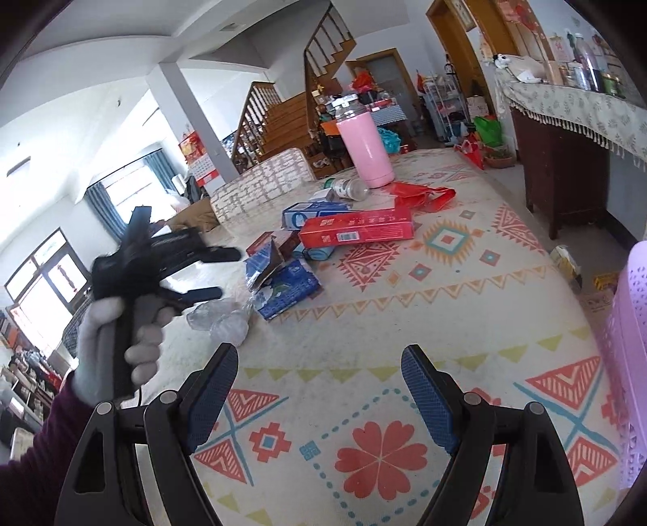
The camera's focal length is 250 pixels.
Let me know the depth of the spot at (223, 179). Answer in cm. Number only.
269.7
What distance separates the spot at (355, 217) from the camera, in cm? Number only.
29.3
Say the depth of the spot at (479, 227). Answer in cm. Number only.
22.9
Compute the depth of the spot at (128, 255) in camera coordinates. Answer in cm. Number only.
18.1
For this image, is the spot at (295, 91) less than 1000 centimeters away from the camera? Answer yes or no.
Yes
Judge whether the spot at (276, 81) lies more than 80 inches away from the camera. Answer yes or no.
Yes
